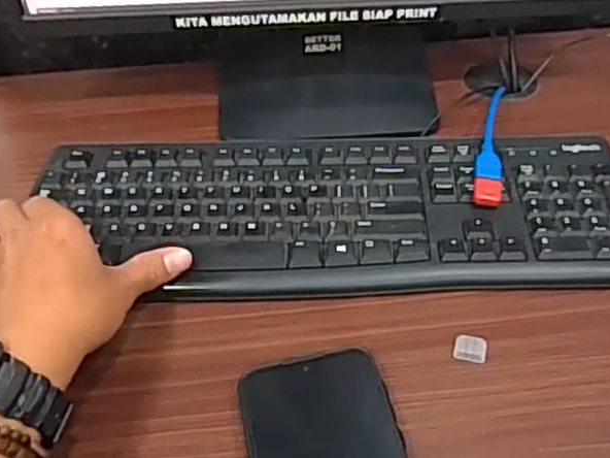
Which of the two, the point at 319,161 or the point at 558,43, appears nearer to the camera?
the point at 319,161

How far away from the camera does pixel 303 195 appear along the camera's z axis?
50.2cm

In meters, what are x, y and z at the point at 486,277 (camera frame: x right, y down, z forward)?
(0.118, 0.032, 0.447)

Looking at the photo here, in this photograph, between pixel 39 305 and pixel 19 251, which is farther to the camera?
pixel 19 251

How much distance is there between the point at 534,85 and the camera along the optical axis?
0.63 meters

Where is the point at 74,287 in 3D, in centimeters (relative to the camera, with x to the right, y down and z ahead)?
(-11.9, 3.0, 36.7)

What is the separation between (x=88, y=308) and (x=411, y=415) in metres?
0.19

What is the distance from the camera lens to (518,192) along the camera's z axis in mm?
494

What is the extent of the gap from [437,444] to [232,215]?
211 mm

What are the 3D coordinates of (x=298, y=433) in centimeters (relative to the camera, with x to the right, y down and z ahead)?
(-0.3, 10.8, 36.9)

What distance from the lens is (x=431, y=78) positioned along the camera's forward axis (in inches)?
25.05

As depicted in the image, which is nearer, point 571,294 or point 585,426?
point 585,426

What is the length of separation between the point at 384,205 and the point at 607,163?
0.17 m

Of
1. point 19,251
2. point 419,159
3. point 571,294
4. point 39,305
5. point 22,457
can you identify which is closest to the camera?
point 22,457

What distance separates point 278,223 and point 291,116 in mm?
153

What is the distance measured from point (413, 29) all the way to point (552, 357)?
416mm

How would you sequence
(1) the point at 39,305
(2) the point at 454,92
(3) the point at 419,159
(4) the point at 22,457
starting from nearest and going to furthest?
1. (4) the point at 22,457
2. (1) the point at 39,305
3. (3) the point at 419,159
4. (2) the point at 454,92

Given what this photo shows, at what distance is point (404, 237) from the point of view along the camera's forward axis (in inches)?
18.36

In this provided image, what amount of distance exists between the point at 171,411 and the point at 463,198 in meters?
0.24

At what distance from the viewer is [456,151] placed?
530 millimetres

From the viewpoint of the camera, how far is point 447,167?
51.5 centimetres

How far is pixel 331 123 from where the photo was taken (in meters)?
0.60

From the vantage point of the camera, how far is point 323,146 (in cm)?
54.3
